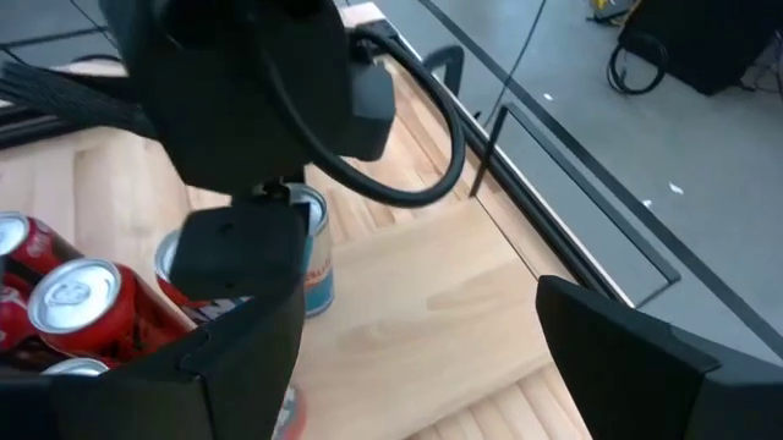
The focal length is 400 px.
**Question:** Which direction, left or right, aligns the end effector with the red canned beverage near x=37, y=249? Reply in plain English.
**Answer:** With the gripper as reference, the red canned beverage near x=37, y=249 sits to the left.

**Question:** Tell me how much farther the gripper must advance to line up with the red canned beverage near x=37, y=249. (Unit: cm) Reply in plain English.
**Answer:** The forward offset of the red canned beverage near x=37, y=249 from the gripper's fingertips along the gripper's pointing direction is 21.8 cm.

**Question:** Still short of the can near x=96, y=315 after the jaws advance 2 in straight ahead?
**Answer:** yep

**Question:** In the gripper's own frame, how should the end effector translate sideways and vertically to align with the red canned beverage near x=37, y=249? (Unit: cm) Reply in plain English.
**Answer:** The sideways and vertical offset from the gripper's axis to the red canned beverage near x=37, y=249 is 31.8 cm left and 8.8 cm down.

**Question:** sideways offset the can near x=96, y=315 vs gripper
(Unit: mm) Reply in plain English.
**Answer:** The left-right offset of the can near x=96, y=315 with respect to the end effector is 198 mm left.

